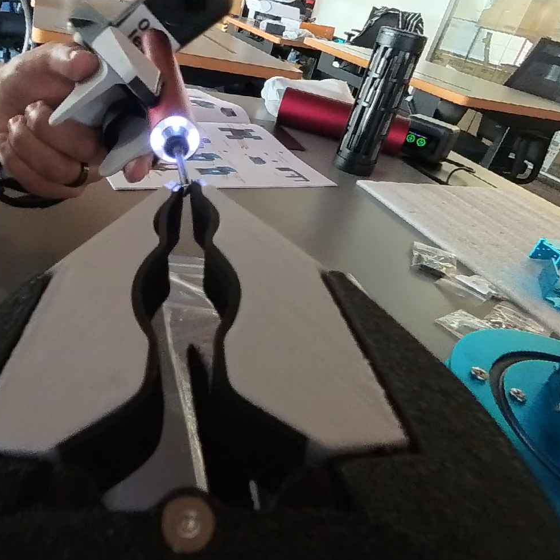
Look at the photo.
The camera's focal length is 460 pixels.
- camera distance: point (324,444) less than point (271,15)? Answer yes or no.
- Yes
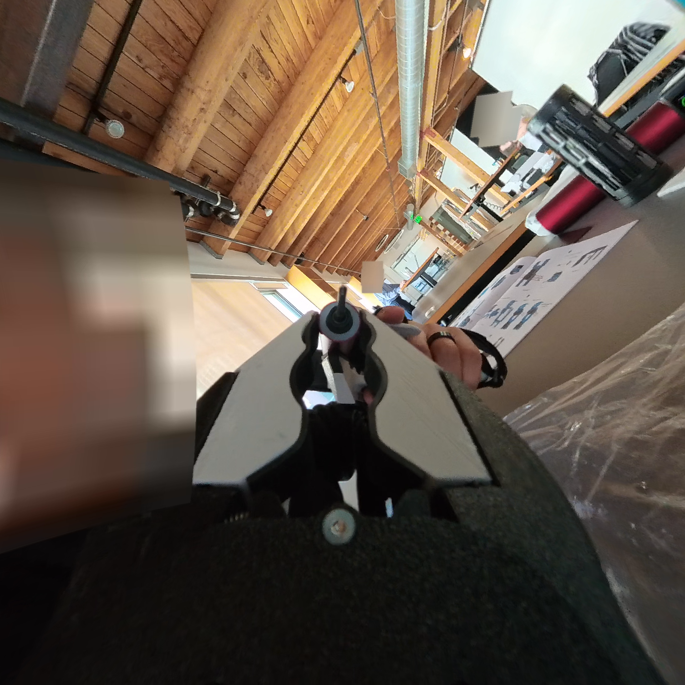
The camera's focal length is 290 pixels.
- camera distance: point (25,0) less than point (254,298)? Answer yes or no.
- Yes
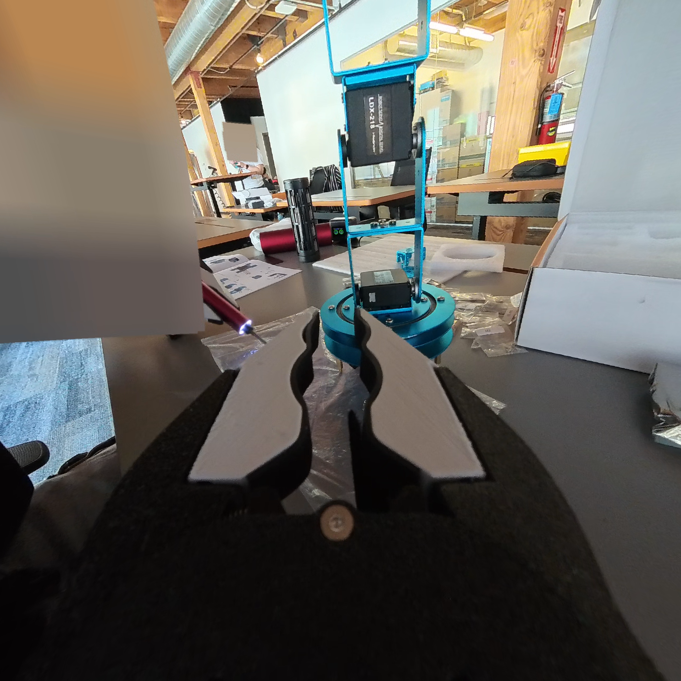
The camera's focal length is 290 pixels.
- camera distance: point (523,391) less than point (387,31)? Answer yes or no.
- Yes
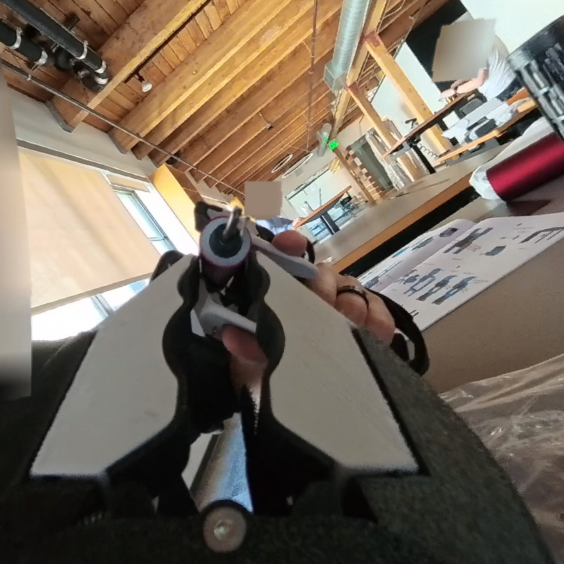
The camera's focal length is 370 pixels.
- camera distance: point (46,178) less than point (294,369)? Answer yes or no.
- No
